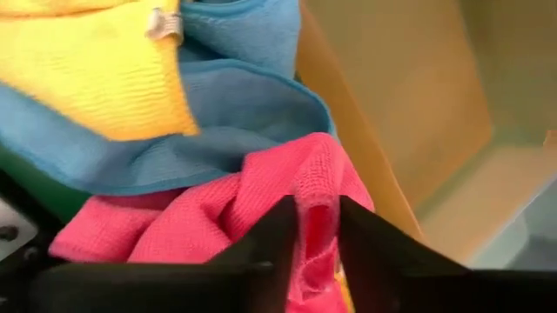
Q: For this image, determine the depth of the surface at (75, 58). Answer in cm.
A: The depth is 12.6 cm.
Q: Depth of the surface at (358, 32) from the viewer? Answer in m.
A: About 0.227 m from the camera.
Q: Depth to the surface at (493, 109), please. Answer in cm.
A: Looks like 29.9 cm.
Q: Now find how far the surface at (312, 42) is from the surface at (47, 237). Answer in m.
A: About 0.216 m.
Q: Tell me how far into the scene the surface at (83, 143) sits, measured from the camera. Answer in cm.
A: 12.1 cm, roughly.
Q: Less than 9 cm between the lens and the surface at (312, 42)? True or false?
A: False
